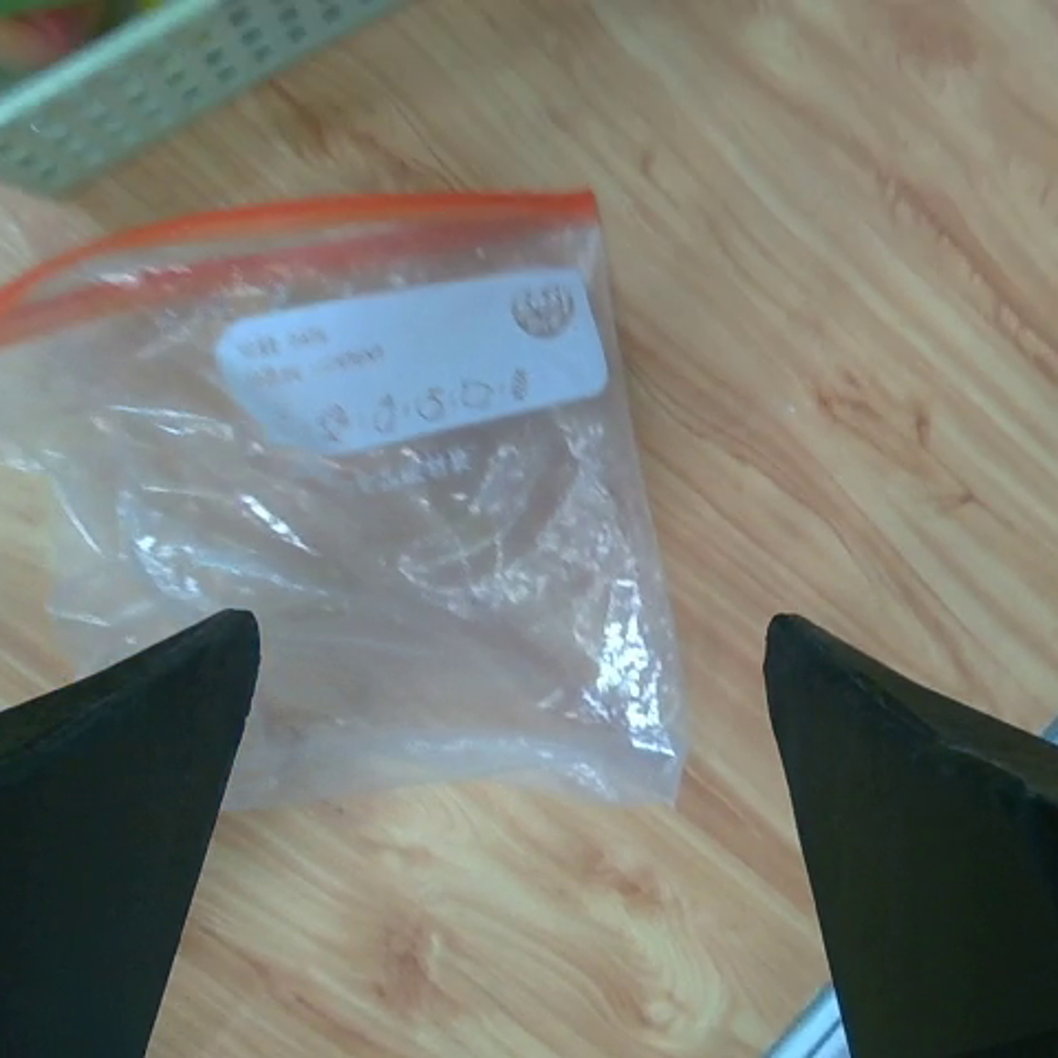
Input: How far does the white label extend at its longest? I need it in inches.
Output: 5.2
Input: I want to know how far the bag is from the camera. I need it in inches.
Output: 11.5
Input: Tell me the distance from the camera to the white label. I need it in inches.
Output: 11.7
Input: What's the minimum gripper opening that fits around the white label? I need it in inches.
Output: 2.0
